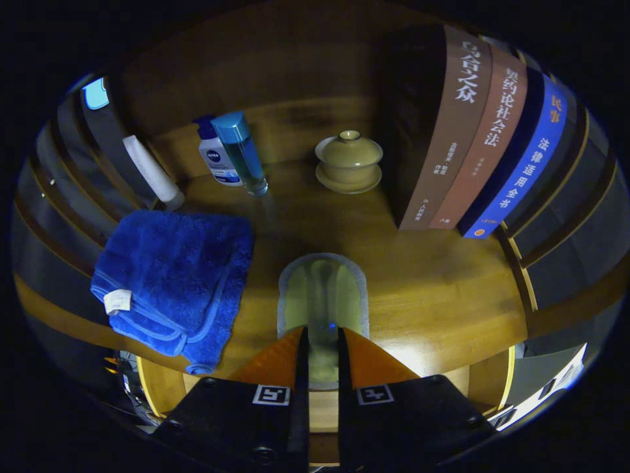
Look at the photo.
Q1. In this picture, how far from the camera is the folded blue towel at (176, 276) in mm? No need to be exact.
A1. about 162 mm

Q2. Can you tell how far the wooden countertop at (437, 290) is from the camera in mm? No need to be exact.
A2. about 192 mm

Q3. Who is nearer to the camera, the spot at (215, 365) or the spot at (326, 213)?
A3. the spot at (215, 365)

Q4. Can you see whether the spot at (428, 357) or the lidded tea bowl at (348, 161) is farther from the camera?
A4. the lidded tea bowl at (348, 161)

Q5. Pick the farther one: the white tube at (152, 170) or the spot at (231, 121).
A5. the white tube at (152, 170)

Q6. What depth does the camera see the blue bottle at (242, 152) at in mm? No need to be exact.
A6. about 224 mm

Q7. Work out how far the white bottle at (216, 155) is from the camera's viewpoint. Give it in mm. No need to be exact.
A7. about 249 mm

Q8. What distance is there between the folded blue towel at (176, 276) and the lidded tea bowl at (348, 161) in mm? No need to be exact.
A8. about 225 mm

